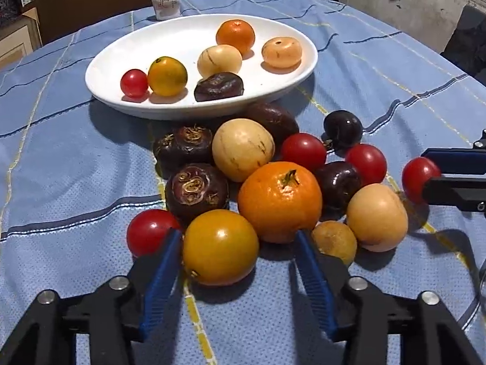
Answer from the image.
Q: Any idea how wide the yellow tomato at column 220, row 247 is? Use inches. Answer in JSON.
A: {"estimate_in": 1.4}
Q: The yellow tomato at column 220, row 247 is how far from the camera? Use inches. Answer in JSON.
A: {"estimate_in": 4.2}
